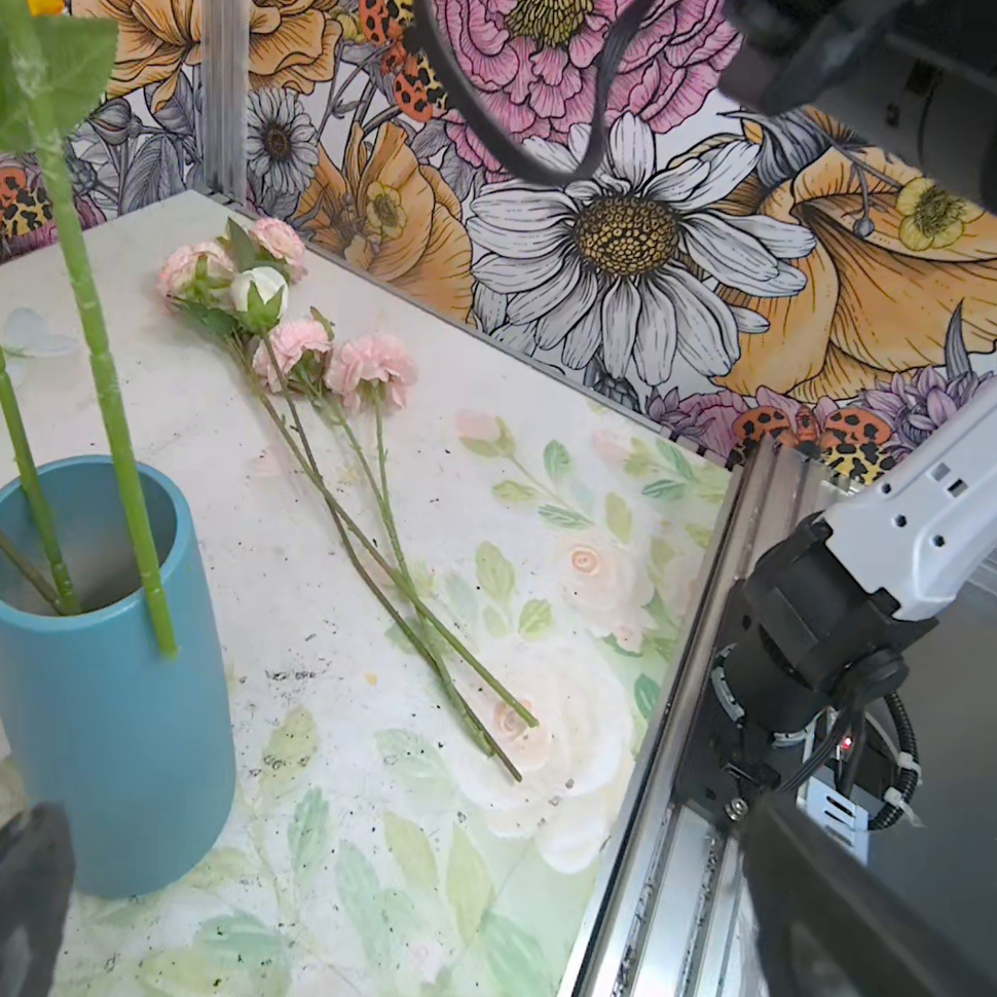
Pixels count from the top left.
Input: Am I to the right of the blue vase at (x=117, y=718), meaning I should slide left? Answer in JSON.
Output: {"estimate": true}
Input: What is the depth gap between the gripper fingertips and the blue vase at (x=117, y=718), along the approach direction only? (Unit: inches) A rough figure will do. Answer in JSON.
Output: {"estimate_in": 5}
